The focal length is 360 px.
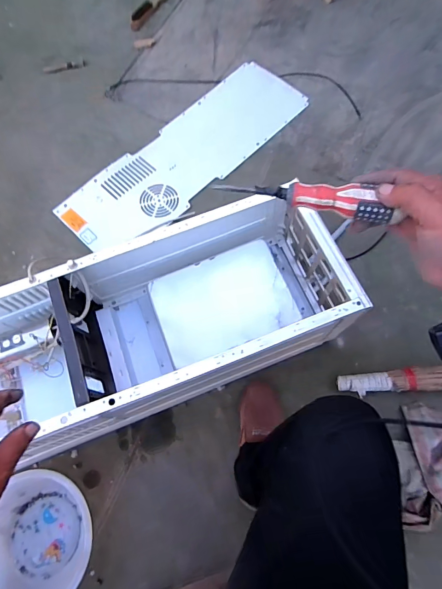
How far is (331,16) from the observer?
1.359 meters

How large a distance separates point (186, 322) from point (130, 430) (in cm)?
30.3

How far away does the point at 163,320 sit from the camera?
0.762m

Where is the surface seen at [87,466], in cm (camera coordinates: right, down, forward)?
(-30.5, 39.3, 81.6)

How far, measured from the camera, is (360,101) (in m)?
1.187

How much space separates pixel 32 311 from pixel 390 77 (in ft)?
4.493

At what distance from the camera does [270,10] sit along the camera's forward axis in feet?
4.490

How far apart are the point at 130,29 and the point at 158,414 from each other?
54.96 inches

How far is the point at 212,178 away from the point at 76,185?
421mm

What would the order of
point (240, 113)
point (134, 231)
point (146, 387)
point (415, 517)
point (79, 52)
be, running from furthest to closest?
point (79, 52) > point (240, 113) > point (134, 231) > point (415, 517) > point (146, 387)

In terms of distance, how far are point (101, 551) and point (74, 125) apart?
3.917ft

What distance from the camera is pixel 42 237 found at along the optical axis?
1042mm

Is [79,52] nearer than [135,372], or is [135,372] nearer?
[135,372]

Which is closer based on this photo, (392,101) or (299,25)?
(392,101)

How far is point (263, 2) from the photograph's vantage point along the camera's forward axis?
1383mm

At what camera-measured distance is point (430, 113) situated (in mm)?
1234

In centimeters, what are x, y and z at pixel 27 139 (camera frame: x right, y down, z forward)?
(-62.6, -50.2, 115.2)

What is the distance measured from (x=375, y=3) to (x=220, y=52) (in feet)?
2.062

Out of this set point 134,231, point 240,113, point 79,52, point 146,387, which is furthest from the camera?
point 79,52

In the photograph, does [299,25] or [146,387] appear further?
[299,25]

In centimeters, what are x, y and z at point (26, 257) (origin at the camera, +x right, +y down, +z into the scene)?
(-55.5, -10.5, 101.9)

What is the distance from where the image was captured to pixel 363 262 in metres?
0.941

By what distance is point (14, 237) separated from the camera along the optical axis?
105.3cm
